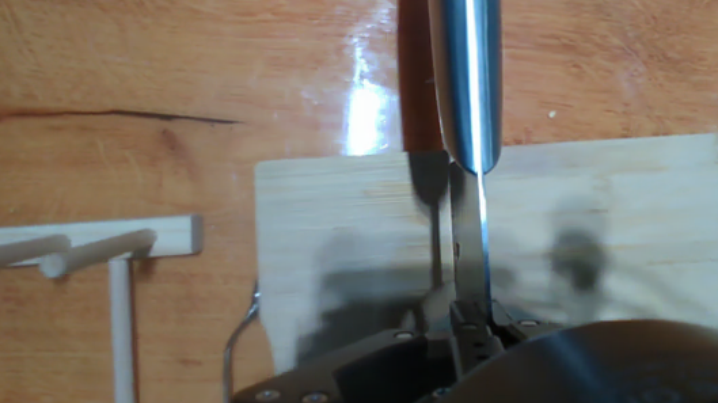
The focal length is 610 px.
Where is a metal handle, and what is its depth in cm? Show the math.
Position in the image: (464, 40)
Opposite edges: (434, 50), (500, 48)
Size in the image = √((500 - 434)² + (50 - 48)²) = 66 px
Real size ≈ 1.9 cm
Distance = focal length · real size / size in the image = 610 · 1.9 / 66 = 17.6 cm
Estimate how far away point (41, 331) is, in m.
0.321
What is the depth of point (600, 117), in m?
0.327
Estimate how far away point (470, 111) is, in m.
0.177
